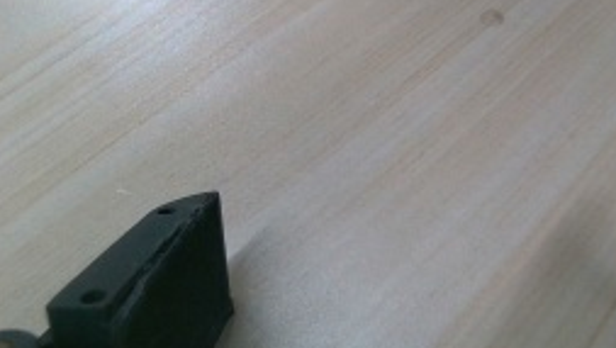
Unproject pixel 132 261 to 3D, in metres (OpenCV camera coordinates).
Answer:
(-0.021, 0.011, 0.067)

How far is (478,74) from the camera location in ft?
0.422

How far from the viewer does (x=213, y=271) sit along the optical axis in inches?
3.46

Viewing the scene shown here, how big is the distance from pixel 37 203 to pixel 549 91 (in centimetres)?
12.1

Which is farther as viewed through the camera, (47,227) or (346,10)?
(346,10)

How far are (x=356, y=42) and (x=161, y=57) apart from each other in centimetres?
5.0

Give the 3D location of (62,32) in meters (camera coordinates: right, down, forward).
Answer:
(-0.064, -0.037, 0.150)

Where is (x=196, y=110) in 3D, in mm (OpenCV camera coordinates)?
(-26, -15, 132)

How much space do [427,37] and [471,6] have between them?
0.017 metres

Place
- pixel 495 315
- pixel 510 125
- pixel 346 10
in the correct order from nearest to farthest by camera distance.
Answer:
1. pixel 495 315
2. pixel 510 125
3. pixel 346 10

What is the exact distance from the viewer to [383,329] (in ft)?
0.328

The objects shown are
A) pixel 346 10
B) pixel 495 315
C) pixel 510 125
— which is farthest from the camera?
pixel 346 10

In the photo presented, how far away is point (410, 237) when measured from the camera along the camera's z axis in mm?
109

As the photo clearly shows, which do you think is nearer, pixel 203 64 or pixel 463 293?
pixel 463 293

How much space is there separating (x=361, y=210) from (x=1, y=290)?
7.5cm

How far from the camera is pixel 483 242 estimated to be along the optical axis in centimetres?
10.6

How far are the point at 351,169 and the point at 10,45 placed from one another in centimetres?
9.8

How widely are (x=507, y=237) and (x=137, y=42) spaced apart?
4.16 inches

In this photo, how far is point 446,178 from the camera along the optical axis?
0.115 meters

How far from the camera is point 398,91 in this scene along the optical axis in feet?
0.423

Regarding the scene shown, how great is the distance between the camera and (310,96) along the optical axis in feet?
0.429

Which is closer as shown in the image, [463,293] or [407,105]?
[463,293]

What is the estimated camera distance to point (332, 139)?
12.4cm
